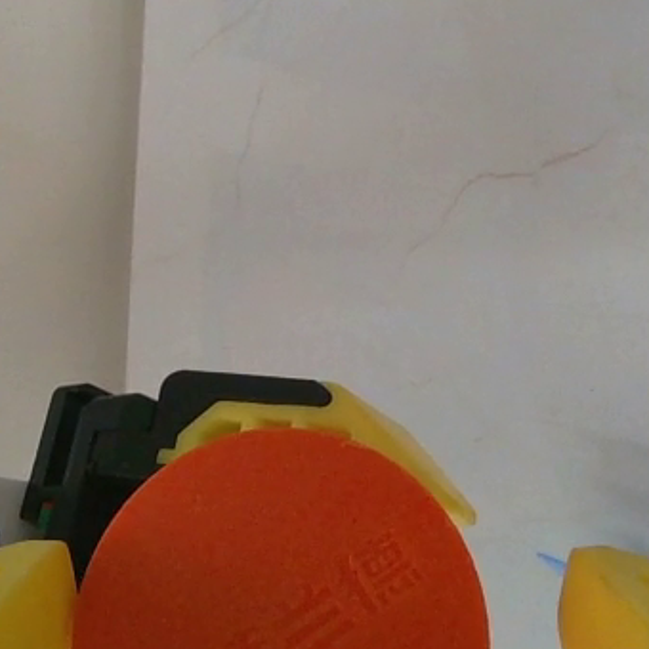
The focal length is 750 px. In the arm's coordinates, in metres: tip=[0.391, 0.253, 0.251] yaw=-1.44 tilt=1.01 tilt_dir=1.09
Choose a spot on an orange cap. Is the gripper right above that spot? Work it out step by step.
Orange cap: pixel (283, 606)
Where the gripper would land: (318, 579)
Error right in the picture ≈ 0.004 m
Error up in the picture ≈ -0.002 m
Picture right, in the arm's axes = (cos(yaw), sin(yaw)) = (cos(-1.44), sin(-1.44)) = (0.130, -0.991)
Picture up, in the arm's axes = (-sin(yaw), cos(yaw)) = (0.991, 0.130)
Move = error right × picture right + error up × picture up = 0.004 × (0.130, -0.991) + (-0.002) × (0.991, 0.130) = (-0.001, -0.004) m
New position = tip + move = (0.391, 0.253) + (-0.001, -0.004) = (0.390, 0.249) m
Distance to move = √((-0.001)² + (-0.004)²) = 0.004 m
Lined up (within 0.02 m)? 0.004 < 0.02, so yes
